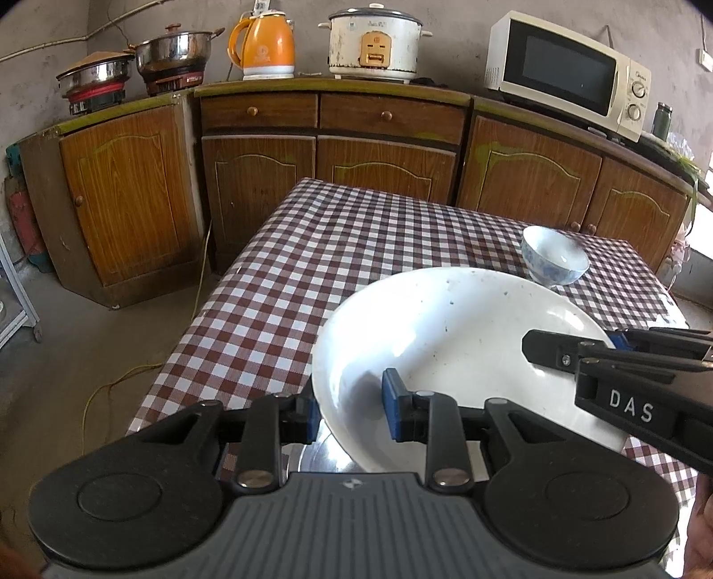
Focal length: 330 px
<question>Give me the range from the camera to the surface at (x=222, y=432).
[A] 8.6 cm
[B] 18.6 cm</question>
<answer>A</answer>
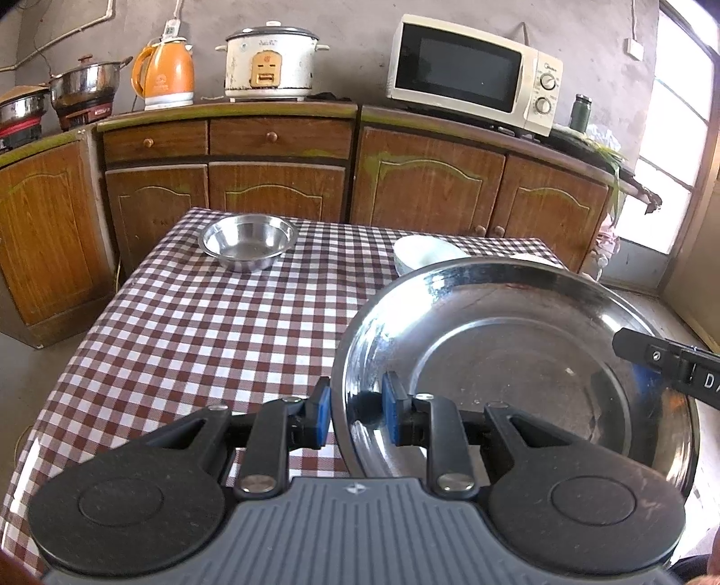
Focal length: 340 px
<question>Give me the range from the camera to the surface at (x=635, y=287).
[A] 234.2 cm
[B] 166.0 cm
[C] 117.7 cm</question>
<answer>B</answer>
